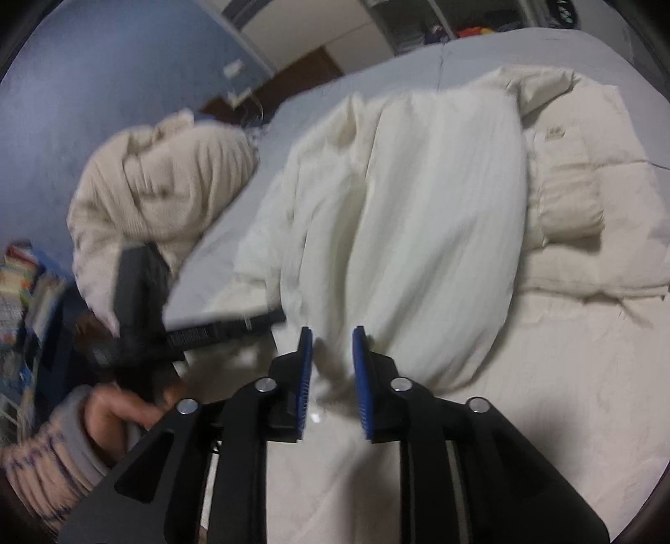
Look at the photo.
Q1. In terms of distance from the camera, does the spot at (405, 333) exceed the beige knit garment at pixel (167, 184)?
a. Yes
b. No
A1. b

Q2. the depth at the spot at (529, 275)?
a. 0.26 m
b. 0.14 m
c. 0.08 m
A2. b

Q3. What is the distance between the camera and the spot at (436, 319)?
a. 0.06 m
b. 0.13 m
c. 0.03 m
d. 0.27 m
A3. b

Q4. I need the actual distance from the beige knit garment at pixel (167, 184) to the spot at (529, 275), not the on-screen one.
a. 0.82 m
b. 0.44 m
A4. a

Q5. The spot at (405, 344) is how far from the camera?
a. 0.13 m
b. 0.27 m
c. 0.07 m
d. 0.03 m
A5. a

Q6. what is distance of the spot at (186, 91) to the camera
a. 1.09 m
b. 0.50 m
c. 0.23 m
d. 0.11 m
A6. a

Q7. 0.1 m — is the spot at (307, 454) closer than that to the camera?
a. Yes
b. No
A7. b

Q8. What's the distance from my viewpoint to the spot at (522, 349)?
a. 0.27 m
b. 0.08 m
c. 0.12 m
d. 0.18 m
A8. c

